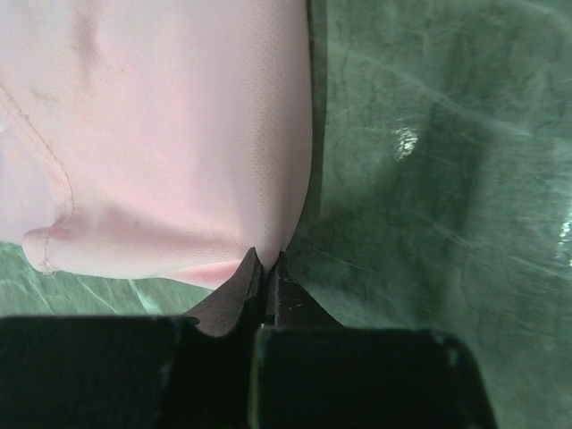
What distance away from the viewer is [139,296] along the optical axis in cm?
22.3

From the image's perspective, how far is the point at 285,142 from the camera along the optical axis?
0.13 m

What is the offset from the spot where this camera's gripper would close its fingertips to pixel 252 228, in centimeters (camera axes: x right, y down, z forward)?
(-0.7, -1.3, -0.9)

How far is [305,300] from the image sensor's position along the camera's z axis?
0.09 meters

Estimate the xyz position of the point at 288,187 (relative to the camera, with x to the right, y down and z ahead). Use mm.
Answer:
(1, -11, 133)

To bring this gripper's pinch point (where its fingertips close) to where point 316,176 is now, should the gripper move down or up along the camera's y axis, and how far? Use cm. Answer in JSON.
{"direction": "up", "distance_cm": 3.3}

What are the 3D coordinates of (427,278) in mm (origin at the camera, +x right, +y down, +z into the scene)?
(51, 22, 123)

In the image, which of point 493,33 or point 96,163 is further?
point 96,163

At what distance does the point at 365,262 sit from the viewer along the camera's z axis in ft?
0.44

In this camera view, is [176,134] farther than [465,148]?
Yes

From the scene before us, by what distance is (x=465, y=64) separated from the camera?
10.0cm

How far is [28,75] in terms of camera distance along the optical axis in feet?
0.63

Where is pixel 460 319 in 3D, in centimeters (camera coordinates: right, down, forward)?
(6.1, 3.6, 12.1)

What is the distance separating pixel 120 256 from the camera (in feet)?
0.60

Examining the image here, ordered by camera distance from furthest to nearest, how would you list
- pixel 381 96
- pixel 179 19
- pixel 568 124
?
1. pixel 179 19
2. pixel 381 96
3. pixel 568 124

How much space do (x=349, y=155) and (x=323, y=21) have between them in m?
0.05

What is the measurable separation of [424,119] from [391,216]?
34 millimetres

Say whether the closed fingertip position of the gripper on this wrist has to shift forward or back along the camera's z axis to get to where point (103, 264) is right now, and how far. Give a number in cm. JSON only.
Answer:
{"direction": "forward", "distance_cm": 4.0}

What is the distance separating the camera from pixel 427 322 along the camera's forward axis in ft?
0.42

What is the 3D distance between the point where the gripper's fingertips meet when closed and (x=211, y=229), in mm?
32

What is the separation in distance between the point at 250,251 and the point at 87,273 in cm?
11.9

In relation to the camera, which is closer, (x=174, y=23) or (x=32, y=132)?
(x=174, y=23)

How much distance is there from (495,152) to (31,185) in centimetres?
25.8

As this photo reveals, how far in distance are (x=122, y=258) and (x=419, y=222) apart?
5.80 inches

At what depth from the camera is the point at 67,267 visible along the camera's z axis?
7.95 inches

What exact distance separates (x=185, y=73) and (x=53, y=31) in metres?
0.09

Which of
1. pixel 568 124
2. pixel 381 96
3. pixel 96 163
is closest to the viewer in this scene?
pixel 568 124
